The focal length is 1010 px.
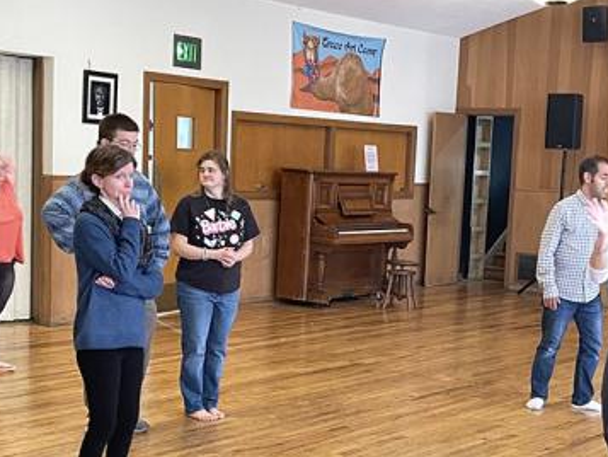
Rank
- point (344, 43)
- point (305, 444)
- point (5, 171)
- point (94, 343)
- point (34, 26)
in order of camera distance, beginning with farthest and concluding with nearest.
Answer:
point (344, 43) → point (34, 26) → point (5, 171) → point (305, 444) → point (94, 343)

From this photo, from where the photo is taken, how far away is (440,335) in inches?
315

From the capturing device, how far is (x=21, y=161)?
749 cm

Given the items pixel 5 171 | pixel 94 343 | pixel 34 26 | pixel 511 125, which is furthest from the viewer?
pixel 511 125

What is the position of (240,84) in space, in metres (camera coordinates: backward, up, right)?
(-9.02, 1.29, -0.57)

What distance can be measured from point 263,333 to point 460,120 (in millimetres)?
4834

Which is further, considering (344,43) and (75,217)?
(344,43)

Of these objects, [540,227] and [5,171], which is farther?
[540,227]

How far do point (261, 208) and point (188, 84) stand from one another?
1.46 meters

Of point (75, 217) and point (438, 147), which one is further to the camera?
point (438, 147)

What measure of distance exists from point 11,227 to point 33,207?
6.66ft

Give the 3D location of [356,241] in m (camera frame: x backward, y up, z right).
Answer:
(-9.18, -0.12, 0.47)

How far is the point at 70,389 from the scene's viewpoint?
5457mm

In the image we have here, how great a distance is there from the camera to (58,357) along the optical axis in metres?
6.34

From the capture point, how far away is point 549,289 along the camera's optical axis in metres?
5.28

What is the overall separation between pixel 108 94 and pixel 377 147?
3745 mm

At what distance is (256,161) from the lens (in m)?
9.35

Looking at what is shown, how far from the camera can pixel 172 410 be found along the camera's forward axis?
515 centimetres

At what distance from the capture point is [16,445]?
4373 millimetres

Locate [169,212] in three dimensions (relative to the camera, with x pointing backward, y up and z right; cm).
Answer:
(-843, 14, -113)

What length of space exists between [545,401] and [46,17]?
4355mm

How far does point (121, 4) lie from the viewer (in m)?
7.79

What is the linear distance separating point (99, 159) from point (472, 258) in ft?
30.1
